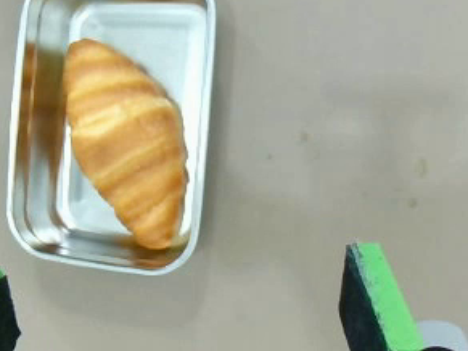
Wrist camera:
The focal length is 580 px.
### To drag the croissant away from the centre of the photo, which way should it be pulled, right or left?
A: left B: right
A

### If the image were cropped to keep only x >= width / 2, would the container at pixel (153, 15) be cut out?
A: no B: yes
B

